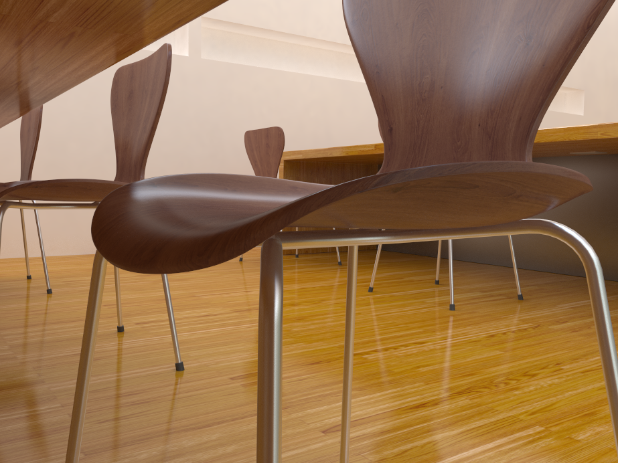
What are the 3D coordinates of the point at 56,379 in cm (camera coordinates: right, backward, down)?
(-50, -119, 29)

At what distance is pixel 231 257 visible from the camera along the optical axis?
1.00 feet

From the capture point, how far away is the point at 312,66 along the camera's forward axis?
449 centimetres

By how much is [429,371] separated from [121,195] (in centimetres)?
90

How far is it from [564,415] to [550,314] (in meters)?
0.92

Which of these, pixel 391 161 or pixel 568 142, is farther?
pixel 568 142

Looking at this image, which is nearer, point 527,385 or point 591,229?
point 527,385

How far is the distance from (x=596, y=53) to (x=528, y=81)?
6.66m

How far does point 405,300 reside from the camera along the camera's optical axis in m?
2.09

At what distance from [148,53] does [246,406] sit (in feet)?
9.82

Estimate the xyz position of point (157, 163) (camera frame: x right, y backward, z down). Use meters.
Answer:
(-0.92, -3.64, -0.41)

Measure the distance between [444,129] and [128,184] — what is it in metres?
0.31

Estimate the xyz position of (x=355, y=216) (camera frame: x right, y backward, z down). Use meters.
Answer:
(0.03, -0.34, -0.01)

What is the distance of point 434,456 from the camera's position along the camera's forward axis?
85cm

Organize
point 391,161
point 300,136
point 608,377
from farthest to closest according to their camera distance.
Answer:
point 300,136 > point 391,161 > point 608,377

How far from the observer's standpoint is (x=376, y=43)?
67cm

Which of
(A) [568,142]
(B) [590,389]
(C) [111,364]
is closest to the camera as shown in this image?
(B) [590,389]

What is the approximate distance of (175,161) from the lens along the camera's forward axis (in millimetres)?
3704

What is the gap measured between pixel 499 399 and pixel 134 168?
900mm

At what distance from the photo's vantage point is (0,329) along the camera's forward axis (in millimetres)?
1599

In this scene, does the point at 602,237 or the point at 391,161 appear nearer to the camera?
the point at 391,161

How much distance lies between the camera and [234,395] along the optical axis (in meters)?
1.10

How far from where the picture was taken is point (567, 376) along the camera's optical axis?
123cm
